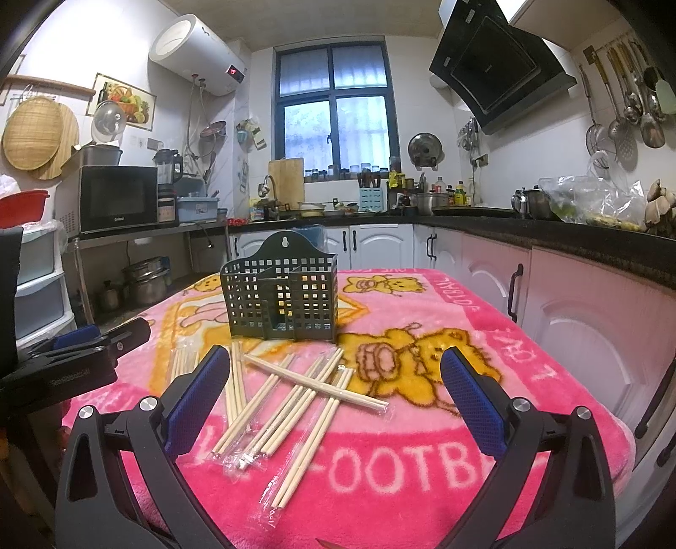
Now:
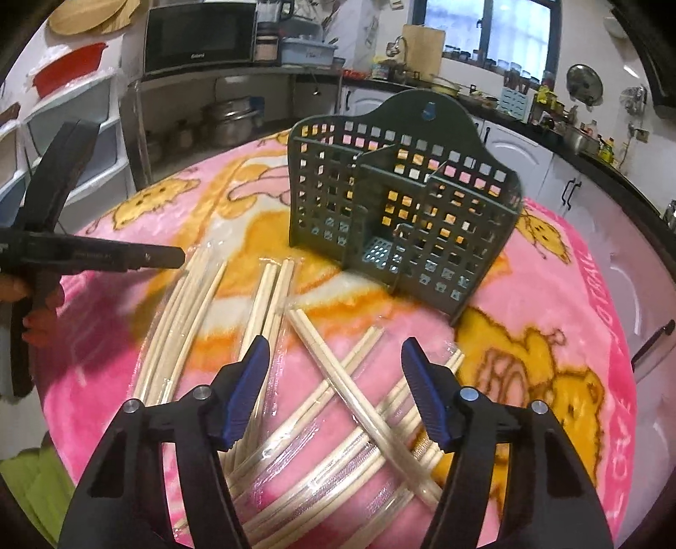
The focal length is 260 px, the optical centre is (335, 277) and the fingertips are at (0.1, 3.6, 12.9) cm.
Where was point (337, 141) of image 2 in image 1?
[243, 272]
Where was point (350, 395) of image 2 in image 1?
[288, 374]
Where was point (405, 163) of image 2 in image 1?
[281, 274]
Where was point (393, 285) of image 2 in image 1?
[294, 337]
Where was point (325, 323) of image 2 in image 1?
[264, 359]
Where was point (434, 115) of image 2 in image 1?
[288, 243]
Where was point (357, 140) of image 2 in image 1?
[253, 270]
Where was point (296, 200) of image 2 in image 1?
[230, 309]
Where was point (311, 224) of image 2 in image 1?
[241, 320]
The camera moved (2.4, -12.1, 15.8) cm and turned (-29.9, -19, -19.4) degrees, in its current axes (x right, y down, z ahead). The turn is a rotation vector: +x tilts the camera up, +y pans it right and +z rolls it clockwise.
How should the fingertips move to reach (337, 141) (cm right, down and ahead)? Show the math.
In image 1: (243, 272)
Lens distortion: too large to triangulate
Depth by eye ≈ 23.3 cm
Right of the camera ≈ 0.2 cm
Down from the camera ≈ -13.5 cm
Offset = (right, down, depth) − fingertips = (0.2, -13.5, 23.3) − (0.1, 3.6, 12.9) = (0.1, -17.1, 10.4) cm
Between the fingers? no
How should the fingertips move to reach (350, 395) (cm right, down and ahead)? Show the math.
In image 1: (288, 374)
Lens distortion: small
Corrected for the turn = (288, 374) rotated by (29.9, 19, 19.4) degrees = (370, 229)
Disparity in y = 229 − 395 = -166 px
Pixels from centre = 229 − 277 = -48 px
Depth = (focal length × move down − pixels from centre × move ahead) ÷ disparity = (260 × (-12.1) − (-48) × 15.8) ÷ (-166) = (-3146 − (-758.4)) ÷ (-166) = -2387.6 ÷ (-166) = 14.4 cm
Right of the camera ≈ 0.9 cm
Down from the camera ≈ 7.0 cm
Offset = (right, down, depth) − fingertips = (0.9, 7.0, 14.4) − (0.1, 3.6, 12.9) = (0.8, 3.4, 1.5) cm
Between the fingers? no
